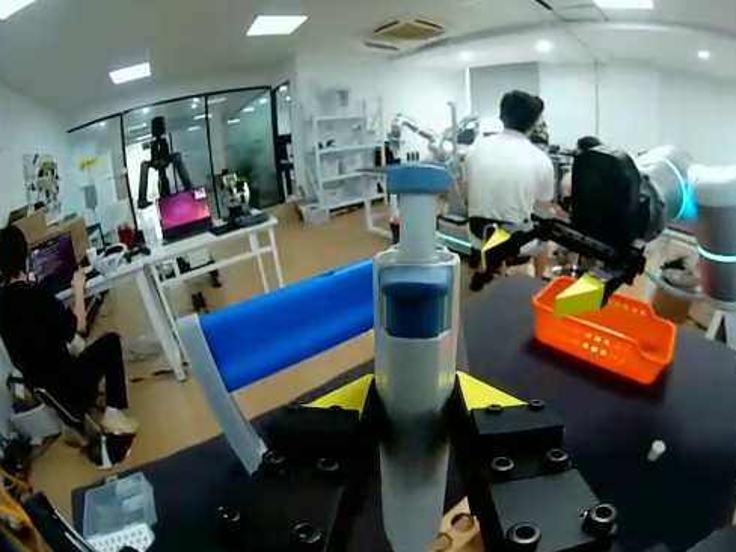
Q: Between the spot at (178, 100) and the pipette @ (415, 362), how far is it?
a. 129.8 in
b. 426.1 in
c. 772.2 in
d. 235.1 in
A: d
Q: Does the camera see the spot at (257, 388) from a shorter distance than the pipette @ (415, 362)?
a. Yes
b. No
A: b
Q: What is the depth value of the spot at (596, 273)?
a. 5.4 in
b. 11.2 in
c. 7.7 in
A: c
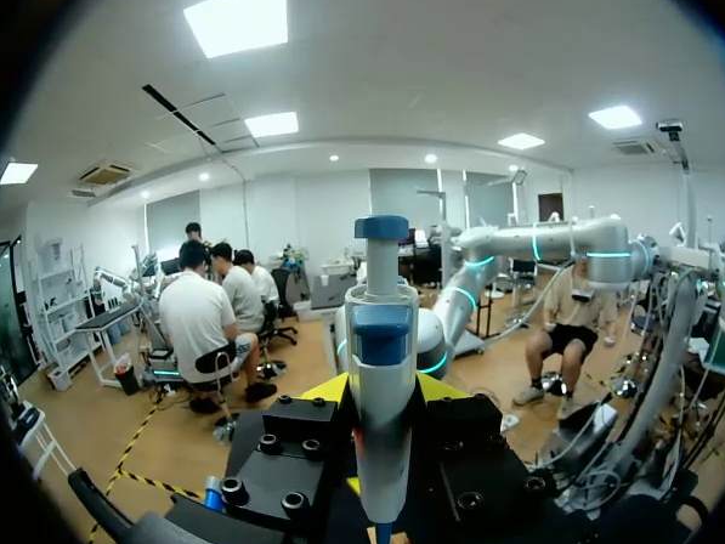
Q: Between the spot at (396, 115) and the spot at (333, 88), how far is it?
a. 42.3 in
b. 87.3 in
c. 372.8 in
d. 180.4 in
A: a
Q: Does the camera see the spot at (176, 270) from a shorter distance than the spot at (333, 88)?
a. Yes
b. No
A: b
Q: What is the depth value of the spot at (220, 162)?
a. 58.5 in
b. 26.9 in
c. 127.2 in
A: c
